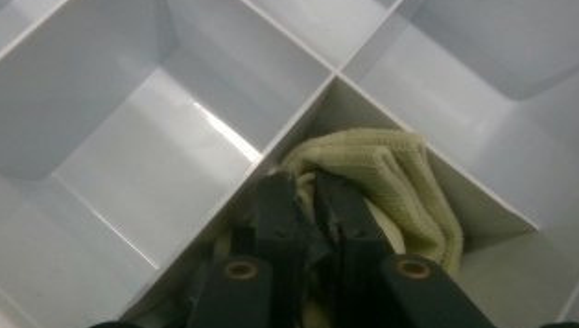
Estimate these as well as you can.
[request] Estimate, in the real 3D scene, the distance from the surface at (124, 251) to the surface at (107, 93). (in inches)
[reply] 2
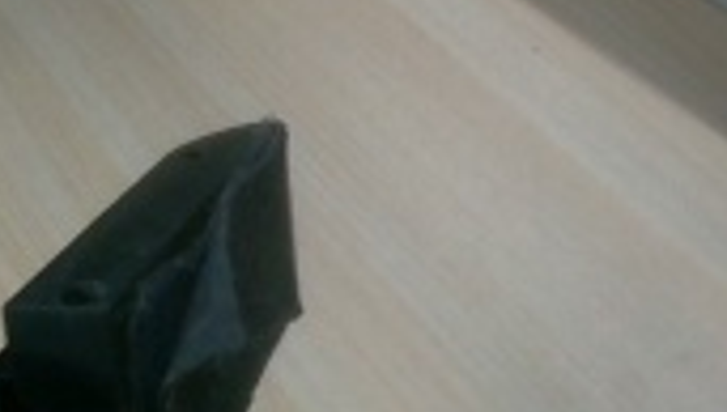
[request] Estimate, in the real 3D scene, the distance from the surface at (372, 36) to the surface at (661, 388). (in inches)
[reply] 5
